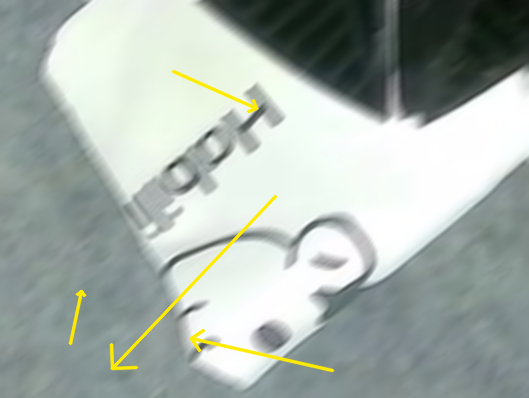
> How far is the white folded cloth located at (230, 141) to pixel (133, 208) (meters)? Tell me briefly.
~0.046 m
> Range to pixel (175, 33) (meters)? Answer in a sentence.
I'd estimate 0.333 m.
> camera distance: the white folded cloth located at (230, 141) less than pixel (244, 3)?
No.
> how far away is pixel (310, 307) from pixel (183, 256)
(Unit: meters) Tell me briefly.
Around 0.054 m, point to point.
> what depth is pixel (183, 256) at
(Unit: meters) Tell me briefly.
0.320 m from the camera.
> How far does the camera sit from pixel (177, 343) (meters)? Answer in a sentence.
Pixel (177, 343) sits about 0.342 m away.
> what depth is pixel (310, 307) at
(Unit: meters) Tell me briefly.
Roughly 0.292 m.
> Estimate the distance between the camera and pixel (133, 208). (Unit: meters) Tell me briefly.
Depth: 0.338 m.
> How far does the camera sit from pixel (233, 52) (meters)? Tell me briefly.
0.324 m or so.
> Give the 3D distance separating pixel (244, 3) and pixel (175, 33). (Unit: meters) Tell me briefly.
roughly 0.228 m
